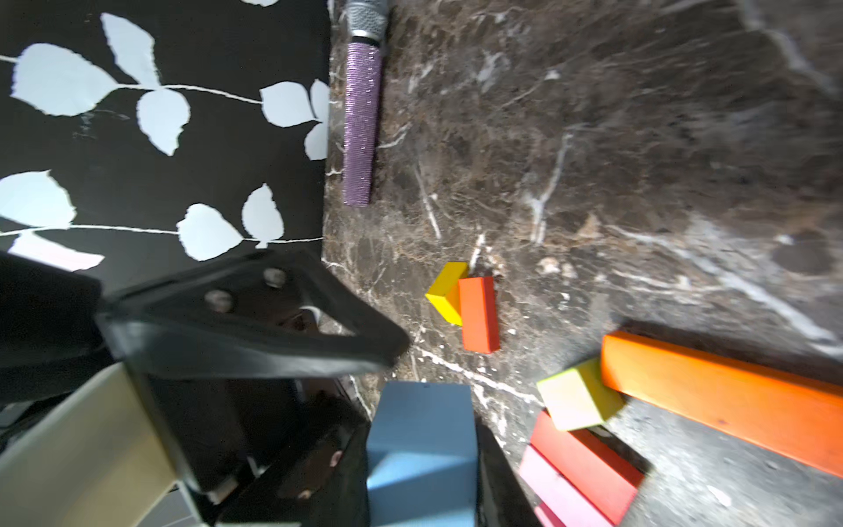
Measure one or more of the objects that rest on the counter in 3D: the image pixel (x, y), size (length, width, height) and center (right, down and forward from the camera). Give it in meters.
- yellow-green block: [577, 397]; [0.032, 0.030, 0.030]; [0.100, 0.074, 0.181] m
- orange block: [480, 330]; [0.058, 0.026, 0.015]; [0.052, 0.041, 0.256] m

